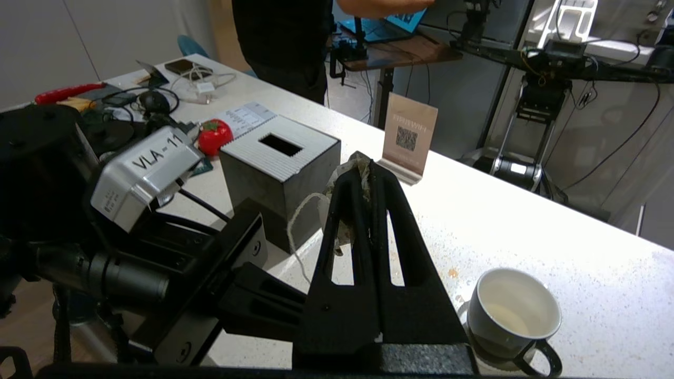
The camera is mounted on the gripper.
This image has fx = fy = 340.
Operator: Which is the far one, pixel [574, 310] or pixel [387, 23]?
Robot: pixel [387, 23]
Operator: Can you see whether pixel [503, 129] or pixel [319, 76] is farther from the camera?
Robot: pixel [503, 129]
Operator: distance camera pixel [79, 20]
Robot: around 1.70 m
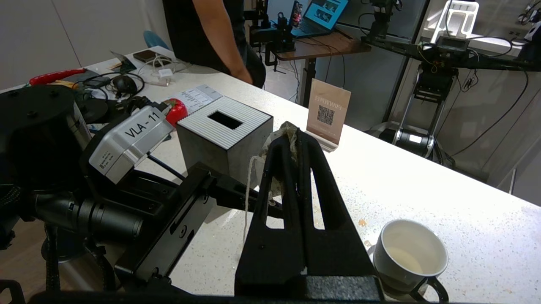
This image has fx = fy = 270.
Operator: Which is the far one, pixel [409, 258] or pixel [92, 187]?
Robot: pixel [409, 258]
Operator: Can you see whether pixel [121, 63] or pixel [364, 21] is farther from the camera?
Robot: pixel [364, 21]
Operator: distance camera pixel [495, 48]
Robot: around 1.17 m
